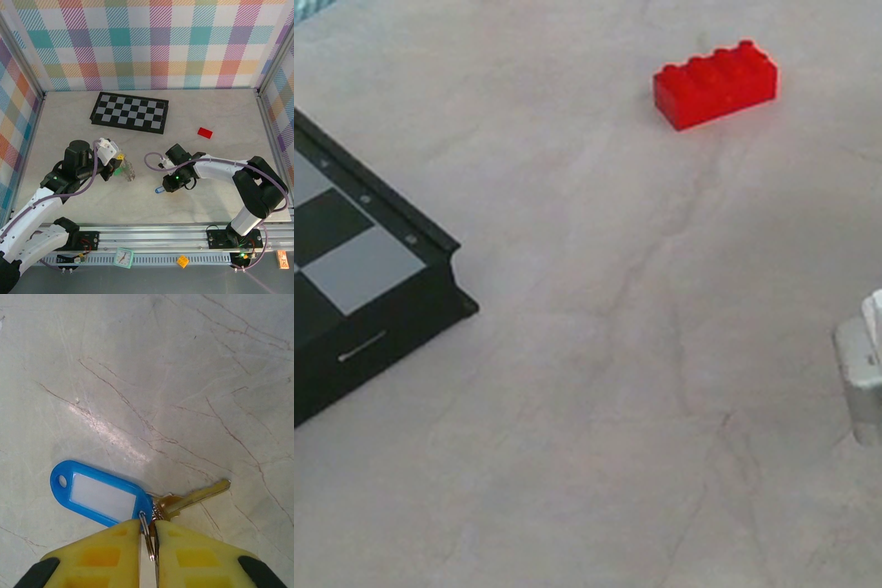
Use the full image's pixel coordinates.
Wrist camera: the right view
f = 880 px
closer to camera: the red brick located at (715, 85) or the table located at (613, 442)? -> the table
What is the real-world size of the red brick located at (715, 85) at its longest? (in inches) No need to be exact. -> 3 in
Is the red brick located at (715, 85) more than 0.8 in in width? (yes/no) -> yes
